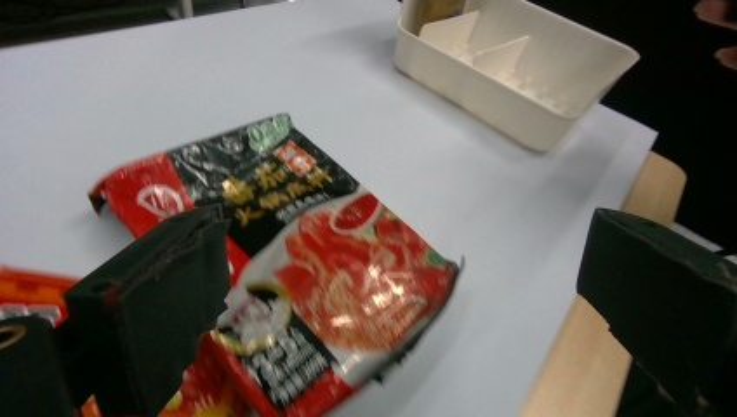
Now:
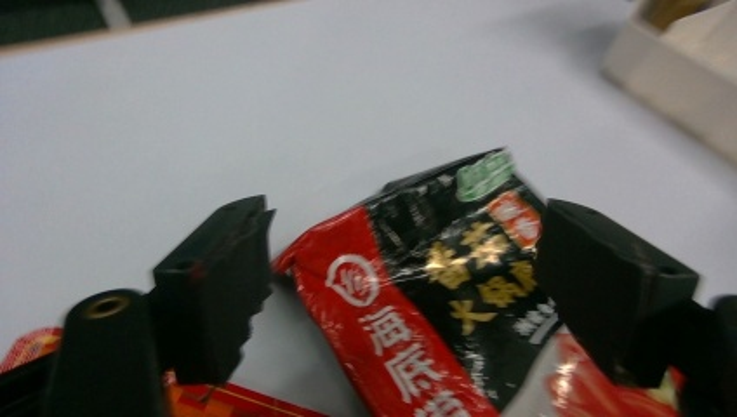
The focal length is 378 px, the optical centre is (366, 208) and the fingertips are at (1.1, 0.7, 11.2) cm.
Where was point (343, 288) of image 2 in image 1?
[151, 205]
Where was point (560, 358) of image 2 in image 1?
[298, 225]
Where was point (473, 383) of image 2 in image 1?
[239, 248]
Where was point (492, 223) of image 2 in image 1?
[277, 161]
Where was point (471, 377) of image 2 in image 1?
[239, 246]
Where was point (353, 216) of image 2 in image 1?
[159, 160]
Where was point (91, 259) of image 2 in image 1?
out of view
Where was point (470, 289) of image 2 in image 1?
[252, 201]
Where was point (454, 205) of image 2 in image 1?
[246, 152]
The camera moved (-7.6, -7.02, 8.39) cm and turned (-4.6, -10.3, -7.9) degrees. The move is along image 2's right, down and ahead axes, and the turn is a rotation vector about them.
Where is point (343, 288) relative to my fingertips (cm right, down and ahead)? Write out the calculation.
Match in image 1: (151, 205)
Lens distortion: small
With the camera's turn undone = (151, 205) rotated by (4.6, 10.3, 7.9) degrees = (236, 153)
Parallax in y = 153 - 288 = -135 px
Pixels from centre = 153 - 208 = -55 px
Depth = (focal length · move down - pixels from centre · move ahead) / parallax = (378 · (-7.02) - (-55) · 8.39) / (-135) = (-2653.56 - (-461.45)) / (-135) = -2192.11 / (-135) = 16.2 cm
Right of the camera = (x - centre x) · depth / focal length = (343 - 366) · 16.2 / 378 = -1.0 cm
Down from the camera = (y - centre y) · depth / focal length = (288 - 208) · 16.2 / 378 = 3.4 cm
Offset = (right, down, depth) - fingertips = (-1.0, 3.4, 16.2) - (1.1, 0.7, 11.2) = (-2.1, 2.7, 5.0) cm
Would the fingertips close on that exact spot? no
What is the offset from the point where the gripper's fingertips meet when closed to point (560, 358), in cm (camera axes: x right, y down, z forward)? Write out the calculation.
Match in image 1: (298, 225)
Lens distortion: small
With the camera's turn undone = (298, 225) rotated by (4.6, 10.3, 7.9) degrees = (367, 190)
Parallax in x = 367 - 560 = -193 px
Pixels from centre = 367 - 366 = 1 px
Depth = (focal length · move right - pixels from centre · move ahead) / parallax = (378 · (-7.6) - 1 · 8.39) / (-193) = (-2872.8 - 8.39) / (-193) = -2881.19 / (-193) = 14.9 cm
Right of the camera = (x - centre x) · depth / focal length = (560 - 366) · 14.9 / 378 = 7.6 cm
Down from the camera = (y - centre y) · depth / focal length = (358 - 208) · 14.9 / 378 = 5.9 cm
Offset = (right, down, depth) - fingertips = (7.6, 5.9, 14.9) - (1.1, 0.7, 11.2) = (6.5, 5.2, 3.7) cm
Would the fingertips close on that exact spot? no
